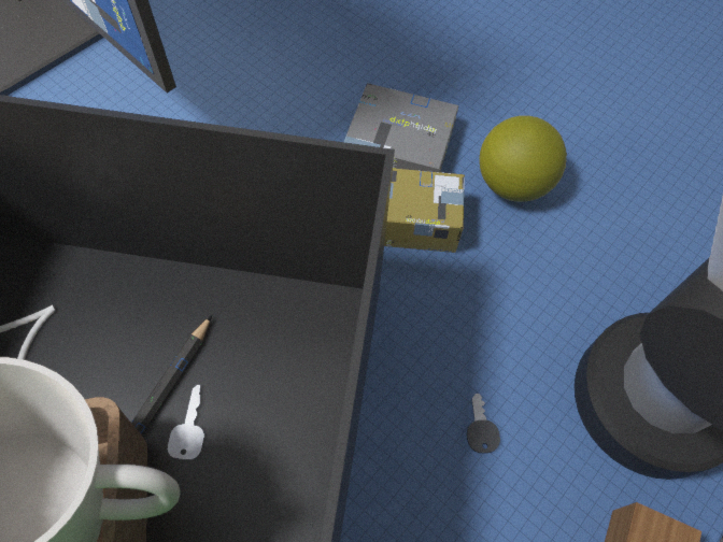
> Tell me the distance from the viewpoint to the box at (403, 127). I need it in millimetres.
535
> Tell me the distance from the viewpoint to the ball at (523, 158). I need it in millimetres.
482
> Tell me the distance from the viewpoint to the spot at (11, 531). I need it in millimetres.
330
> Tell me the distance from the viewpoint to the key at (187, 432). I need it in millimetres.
438
